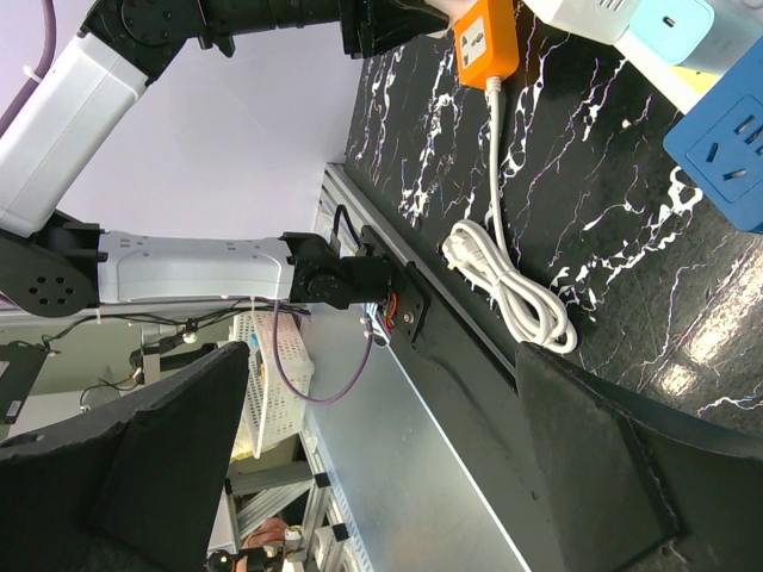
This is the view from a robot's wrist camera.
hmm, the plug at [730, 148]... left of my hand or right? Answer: Right.
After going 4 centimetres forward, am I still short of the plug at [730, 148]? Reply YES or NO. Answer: YES.
